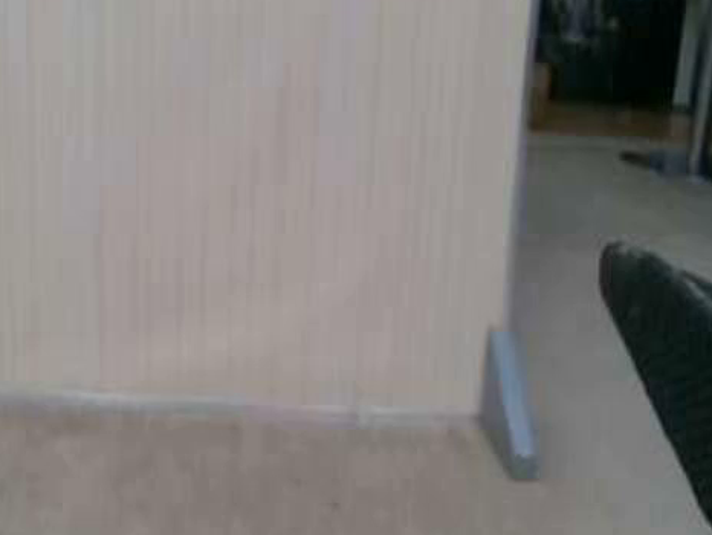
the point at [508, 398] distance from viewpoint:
1057 millimetres
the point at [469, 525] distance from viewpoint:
900 millimetres
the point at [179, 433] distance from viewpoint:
982 millimetres
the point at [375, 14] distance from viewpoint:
965 millimetres
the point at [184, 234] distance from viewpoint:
989 millimetres
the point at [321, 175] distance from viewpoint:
1005 millimetres
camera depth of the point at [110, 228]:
969 millimetres
